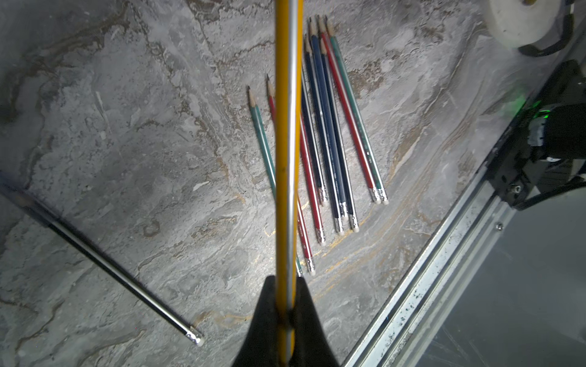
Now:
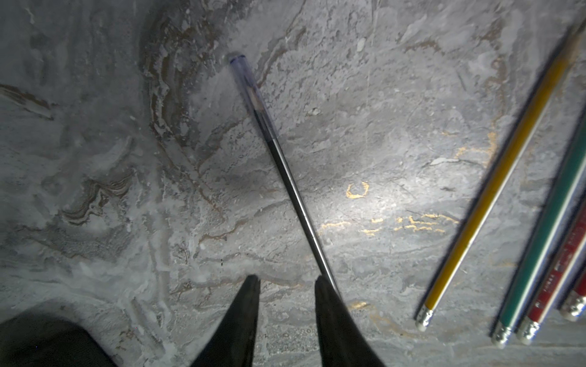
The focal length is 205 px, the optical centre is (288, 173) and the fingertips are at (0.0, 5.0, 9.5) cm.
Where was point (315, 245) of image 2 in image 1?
[136, 291]
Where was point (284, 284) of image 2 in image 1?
[129, 339]
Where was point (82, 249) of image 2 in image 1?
out of view
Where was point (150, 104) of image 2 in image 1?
out of view
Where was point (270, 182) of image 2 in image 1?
[73, 256]
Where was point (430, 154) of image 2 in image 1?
[189, 185]
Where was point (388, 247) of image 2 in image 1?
[198, 258]
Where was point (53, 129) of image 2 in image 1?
out of view
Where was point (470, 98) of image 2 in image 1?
[193, 144]
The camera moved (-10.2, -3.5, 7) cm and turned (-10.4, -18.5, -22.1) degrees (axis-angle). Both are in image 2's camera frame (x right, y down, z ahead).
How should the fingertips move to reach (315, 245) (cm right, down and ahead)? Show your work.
In image 1: (136, 291)
Lens distortion: small
Corrected for the turn = (136, 291) rotated by (10.4, 18.5, 22.1) degrees = (207, 192)
Parallax in x = 207 − 315 = -108 px
Pixels from centre = 207 − 288 = -81 px
Depth = (focal length × move right − pixels from centre × move ahead) ÷ parallax = (205 × (-10.2) − (-81) × 7) ÷ (-108) = (-2091 − (-567)) ÷ (-108) = -1524 ÷ (-108) = 14.1 cm
Right of the camera ≈ 1.9 cm
Down from the camera ≈ 4.6 cm
From the fingertips = (right, down, depth) − fingertips = (1.9, 4.6, 14.1) − (0.0, 5.0, 9.5) = (1.9, -0.4, 4.6) cm
Between the fingers? no
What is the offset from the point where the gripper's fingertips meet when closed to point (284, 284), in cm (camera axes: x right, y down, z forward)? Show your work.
In image 1: (129, 339)
Lens distortion: small
Corrected for the turn = (129, 339) rotated by (10.4, 18.5, 22.1) degrees = (194, 222)
Parallax in x = 194 − 284 = -90 px
Pixels from centre = 194 − 288 = -94 px
Depth = (focal length × move right − pixels from centre × move ahead) ÷ parallax = (205 × (-10.2) − (-94) × 7) ÷ (-90) = (-2091 − (-658)) ÷ (-90) = -1433 ÷ (-90) = 15.9 cm
Right of the camera ≈ -0.3 cm
Down from the camera ≈ 8.1 cm
From the fingertips = (right, down, depth) − fingertips = (-0.3, 8.1, 15.9) − (0.0, 5.0, 9.5) = (-0.3, 3.1, 6.4) cm
Between the fingers? no
